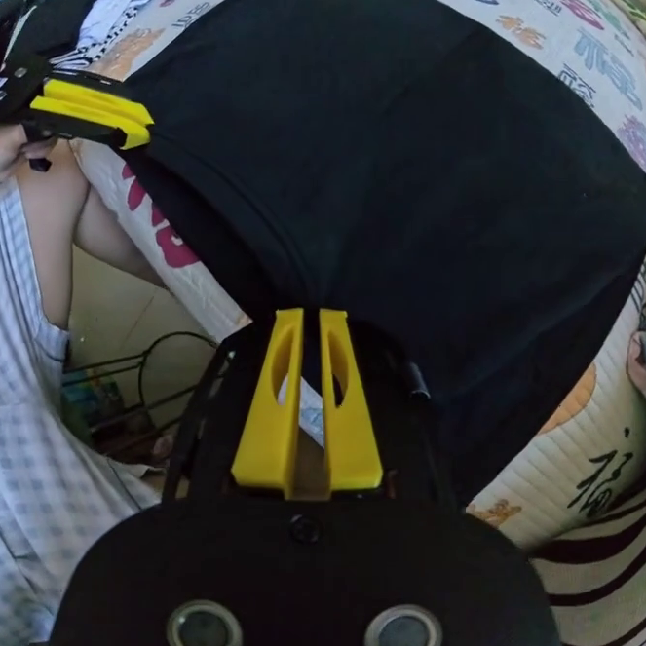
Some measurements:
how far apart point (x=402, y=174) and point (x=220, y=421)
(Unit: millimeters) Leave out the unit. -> 199
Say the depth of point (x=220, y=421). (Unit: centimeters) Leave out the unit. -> 7
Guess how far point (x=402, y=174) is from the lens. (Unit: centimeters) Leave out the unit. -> 18
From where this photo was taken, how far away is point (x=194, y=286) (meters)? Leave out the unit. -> 0.23
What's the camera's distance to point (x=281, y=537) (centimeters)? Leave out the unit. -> 4
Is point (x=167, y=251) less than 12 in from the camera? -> Yes
